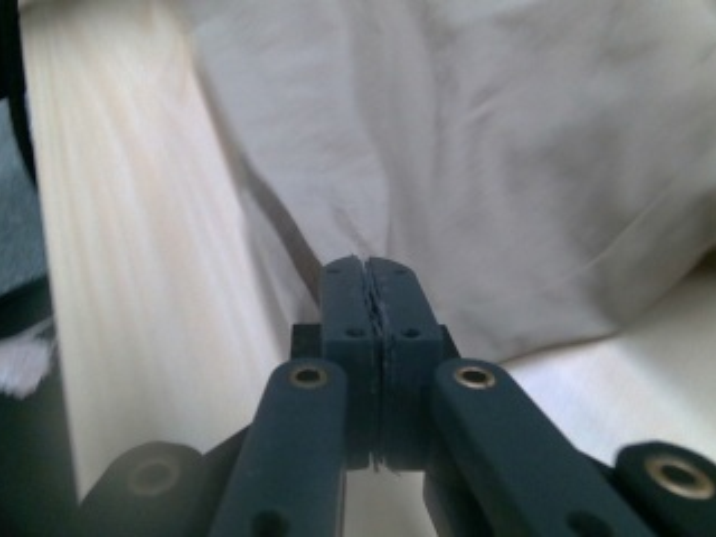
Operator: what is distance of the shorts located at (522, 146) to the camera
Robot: 15.7cm
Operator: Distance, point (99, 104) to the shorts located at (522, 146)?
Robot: 18.6cm
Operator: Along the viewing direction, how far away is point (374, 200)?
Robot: 15.3cm
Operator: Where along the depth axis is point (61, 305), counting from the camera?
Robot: 16.1cm
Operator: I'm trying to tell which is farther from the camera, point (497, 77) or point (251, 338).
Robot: point (497, 77)
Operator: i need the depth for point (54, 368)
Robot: 24.6cm
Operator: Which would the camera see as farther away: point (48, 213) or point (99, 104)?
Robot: point (99, 104)
